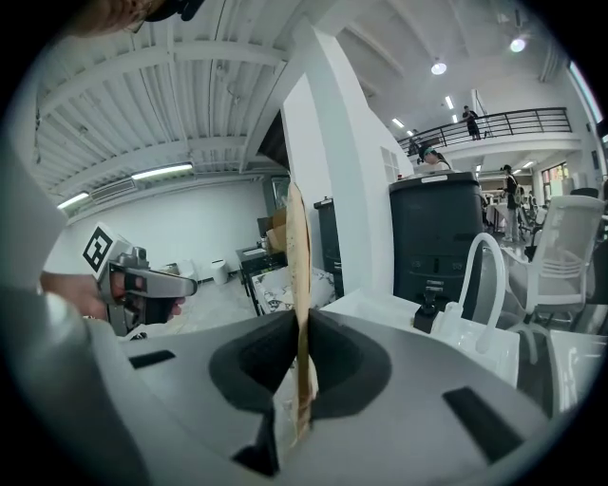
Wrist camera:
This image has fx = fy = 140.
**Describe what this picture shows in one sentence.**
A fisheye view from a grey gripper with a thin tan object between its black jaws, in a white-walled workspace with another hand-held gripper on the left and people in the background on the right.

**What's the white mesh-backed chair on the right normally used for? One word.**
Sitting

**Which one is closer to the lens, point (245,185) or point (314,316), in this image?**
Point (314,316).

**Looking at this photo, what's the depth of point (221,263)? Round it.**
Roughly 11 ft.

**Which is further off, point (254,145) or the box at (297,274)?**
Point (254,145).

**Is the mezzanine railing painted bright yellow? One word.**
No

**Which is closer to the camera if you compare point (303,174) and point (219,127)?**
Point (303,174).

